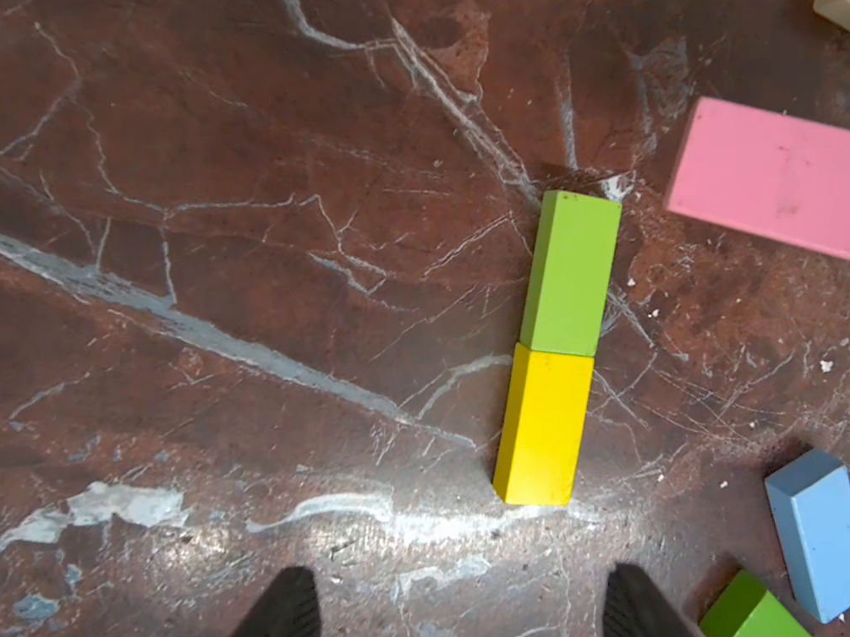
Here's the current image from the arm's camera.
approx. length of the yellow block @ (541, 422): 5cm
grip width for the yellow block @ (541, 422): 3cm
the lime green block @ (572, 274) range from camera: 19cm
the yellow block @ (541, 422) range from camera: 19cm
